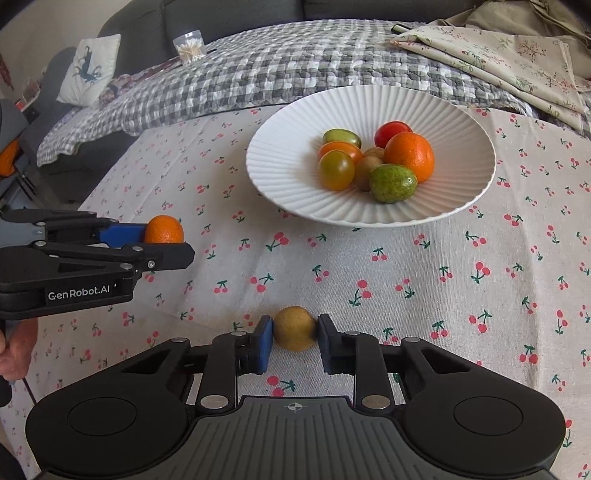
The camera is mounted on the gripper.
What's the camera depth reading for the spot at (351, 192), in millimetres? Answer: 203 mm
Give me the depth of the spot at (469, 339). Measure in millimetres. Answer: 137 mm
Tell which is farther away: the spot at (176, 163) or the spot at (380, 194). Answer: the spot at (176, 163)
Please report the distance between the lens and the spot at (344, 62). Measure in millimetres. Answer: 310 mm
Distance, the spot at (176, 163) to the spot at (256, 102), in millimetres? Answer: 145 mm
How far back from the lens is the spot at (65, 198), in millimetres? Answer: 1060 mm
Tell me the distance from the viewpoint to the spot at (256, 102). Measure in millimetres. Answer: 354 mm
